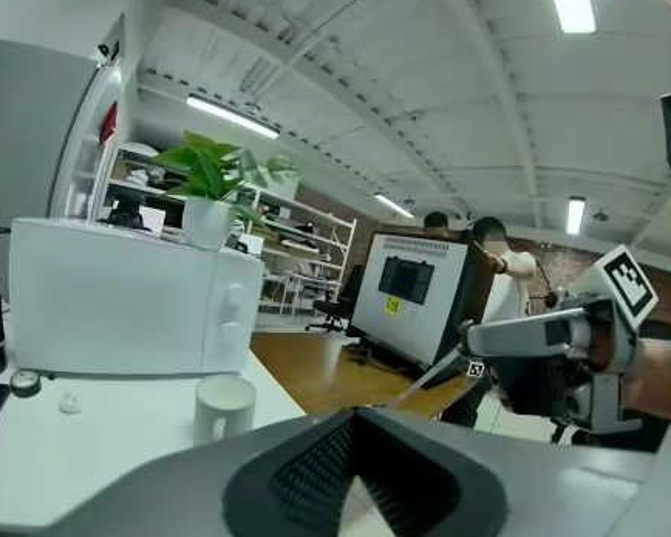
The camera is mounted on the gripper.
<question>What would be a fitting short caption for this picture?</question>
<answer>Robot gripper in a busy workshop</answer>
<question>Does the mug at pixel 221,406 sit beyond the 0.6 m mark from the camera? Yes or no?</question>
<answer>No</answer>
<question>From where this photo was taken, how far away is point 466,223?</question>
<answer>Approximately 4.451 m</answer>
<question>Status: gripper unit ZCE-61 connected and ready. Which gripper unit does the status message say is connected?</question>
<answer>ZCE-61</answer>
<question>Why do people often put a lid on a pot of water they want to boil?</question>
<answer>It traps heat, so it boils faster</answer>
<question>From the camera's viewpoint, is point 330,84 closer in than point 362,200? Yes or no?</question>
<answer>Yes</answer>
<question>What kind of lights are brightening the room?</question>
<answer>Bright ceiling light fixtures</answer>
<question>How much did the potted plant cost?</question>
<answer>Can't tell from the photo</answer>
